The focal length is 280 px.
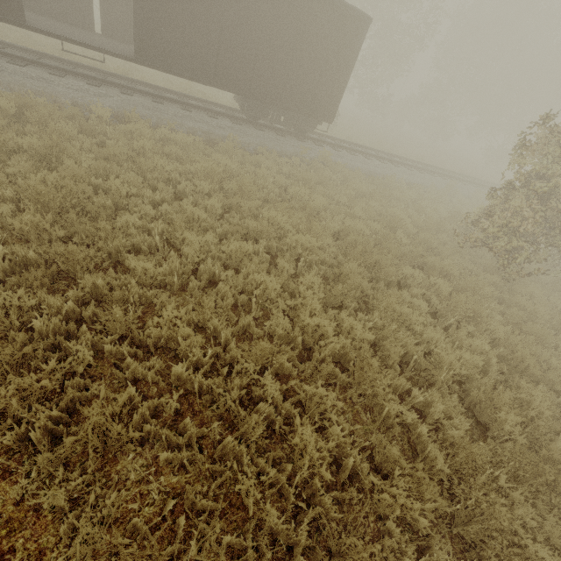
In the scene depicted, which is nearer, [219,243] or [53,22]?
[219,243]

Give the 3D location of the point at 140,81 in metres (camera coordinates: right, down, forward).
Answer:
(-5.79, -8.23, 11.62)

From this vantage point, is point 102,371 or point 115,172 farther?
point 115,172

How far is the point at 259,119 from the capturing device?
1244 cm

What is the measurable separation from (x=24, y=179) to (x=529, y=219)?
483 inches

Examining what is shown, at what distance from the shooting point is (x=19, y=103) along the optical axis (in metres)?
7.26

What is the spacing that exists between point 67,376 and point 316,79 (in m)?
12.8

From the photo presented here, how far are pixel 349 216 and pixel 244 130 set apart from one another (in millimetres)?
6448

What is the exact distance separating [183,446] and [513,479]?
169 inches

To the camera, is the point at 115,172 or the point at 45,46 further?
the point at 45,46

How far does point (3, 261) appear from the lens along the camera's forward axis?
4188 millimetres

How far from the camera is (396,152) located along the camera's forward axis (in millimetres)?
22531

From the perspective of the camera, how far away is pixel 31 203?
4.61 m

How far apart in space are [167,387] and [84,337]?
115cm

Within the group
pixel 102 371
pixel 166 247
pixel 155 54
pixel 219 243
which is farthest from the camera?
pixel 155 54

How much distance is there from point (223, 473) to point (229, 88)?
39.7ft

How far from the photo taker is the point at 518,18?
82.8ft

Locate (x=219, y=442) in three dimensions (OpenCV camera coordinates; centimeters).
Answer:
(-71, 188, 325)

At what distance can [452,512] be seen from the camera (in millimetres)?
3326

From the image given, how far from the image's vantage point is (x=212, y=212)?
6773 millimetres

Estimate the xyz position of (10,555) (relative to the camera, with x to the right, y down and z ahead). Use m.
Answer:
(-2.12, 2.16, 2.20)

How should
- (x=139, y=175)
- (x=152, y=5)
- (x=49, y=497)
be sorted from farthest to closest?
(x=152, y=5) → (x=139, y=175) → (x=49, y=497)

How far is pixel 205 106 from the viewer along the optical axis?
12.5 meters
